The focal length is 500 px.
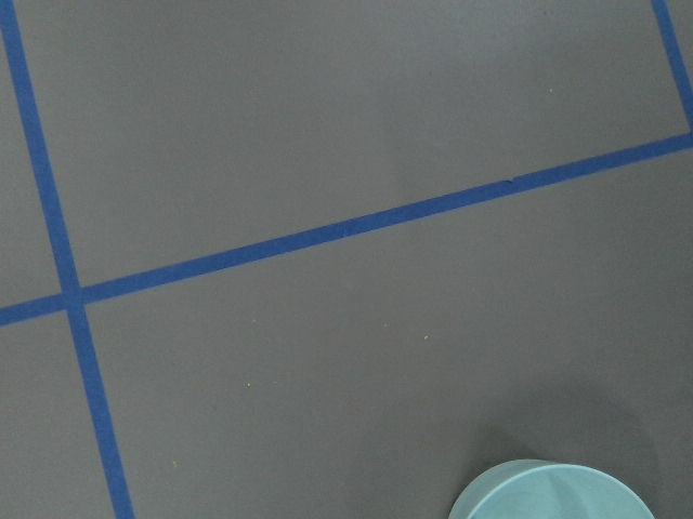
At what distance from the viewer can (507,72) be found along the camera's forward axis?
319 millimetres

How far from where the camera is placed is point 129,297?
295mm

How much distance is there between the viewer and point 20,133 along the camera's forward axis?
295mm

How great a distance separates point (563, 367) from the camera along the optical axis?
1.024ft

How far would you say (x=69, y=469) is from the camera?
0.287 metres

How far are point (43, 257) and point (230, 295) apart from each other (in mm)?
110

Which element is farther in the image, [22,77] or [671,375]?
[671,375]

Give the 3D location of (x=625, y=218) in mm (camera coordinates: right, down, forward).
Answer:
(178, -27, 320)

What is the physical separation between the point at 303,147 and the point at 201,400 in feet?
0.534

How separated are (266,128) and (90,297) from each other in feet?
0.474

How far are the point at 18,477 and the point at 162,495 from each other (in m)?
0.082

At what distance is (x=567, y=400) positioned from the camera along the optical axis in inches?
12.26

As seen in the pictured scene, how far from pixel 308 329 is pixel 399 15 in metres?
0.204

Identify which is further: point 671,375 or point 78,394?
point 671,375

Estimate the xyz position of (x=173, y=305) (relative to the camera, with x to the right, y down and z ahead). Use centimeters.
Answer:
(-10.2, 2.6, 29.6)

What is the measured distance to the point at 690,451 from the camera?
0.315 metres

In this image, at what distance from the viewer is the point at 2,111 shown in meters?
0.295

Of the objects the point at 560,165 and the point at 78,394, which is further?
the point at 560,165

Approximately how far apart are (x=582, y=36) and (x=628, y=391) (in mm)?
230

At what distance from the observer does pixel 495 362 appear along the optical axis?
309mm

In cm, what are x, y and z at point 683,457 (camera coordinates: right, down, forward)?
(21.3, 12.4, 31.5)
